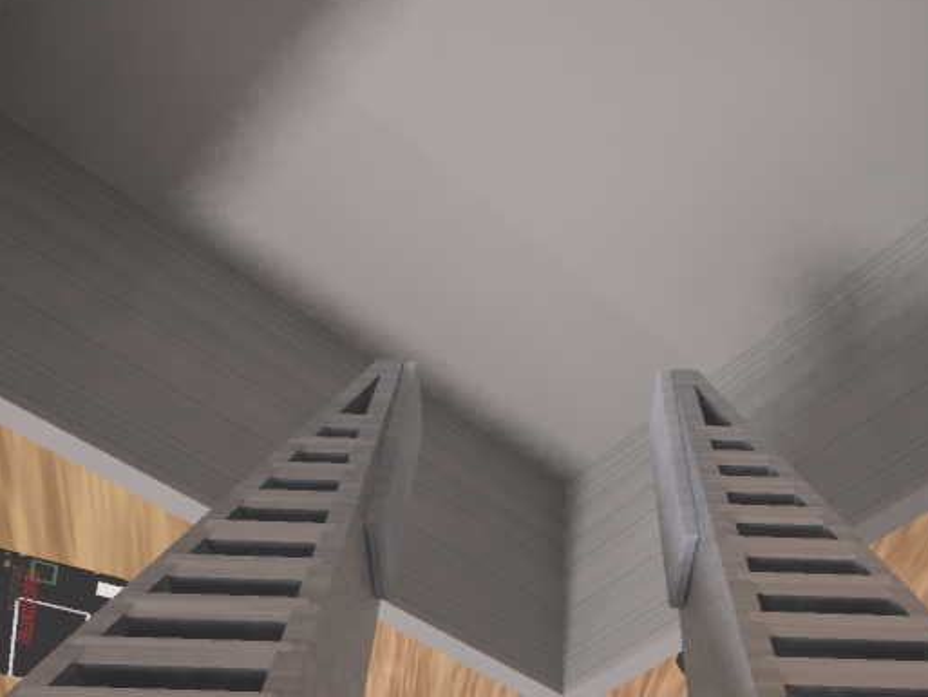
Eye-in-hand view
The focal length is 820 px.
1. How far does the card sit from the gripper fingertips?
0.318 m
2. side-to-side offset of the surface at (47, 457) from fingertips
Left: 0.168 m
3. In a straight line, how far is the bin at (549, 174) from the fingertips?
0.116 m
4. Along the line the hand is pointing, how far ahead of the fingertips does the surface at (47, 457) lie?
0.118 m
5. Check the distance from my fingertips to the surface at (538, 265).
0.125 m
